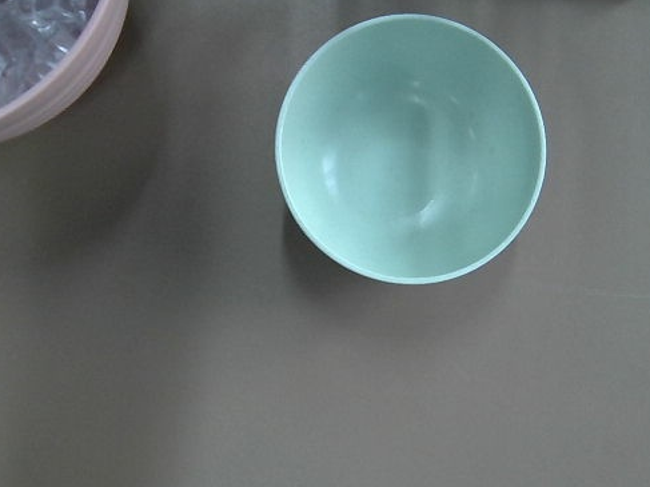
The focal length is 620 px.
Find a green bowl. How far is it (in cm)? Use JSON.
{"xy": [410, 138], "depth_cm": 35.6}
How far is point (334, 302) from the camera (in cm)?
35.9
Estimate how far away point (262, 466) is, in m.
0.35
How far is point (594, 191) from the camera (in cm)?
36.8
